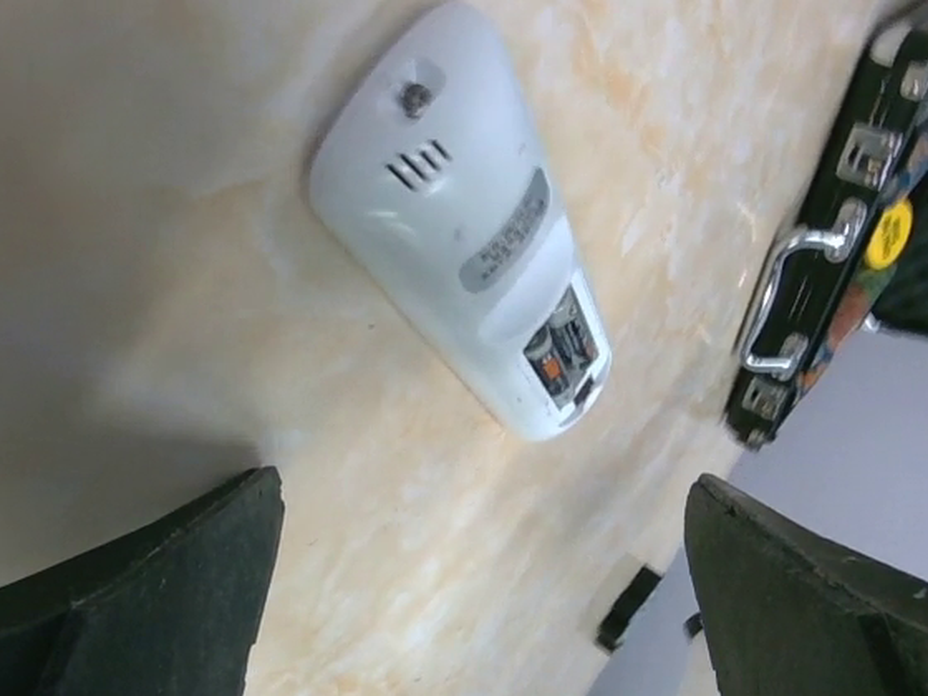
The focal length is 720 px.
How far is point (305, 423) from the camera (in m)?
0.156
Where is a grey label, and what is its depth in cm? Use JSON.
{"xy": [491, 264], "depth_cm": 14.1}
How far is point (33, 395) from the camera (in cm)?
10.3
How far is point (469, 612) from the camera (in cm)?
30.5
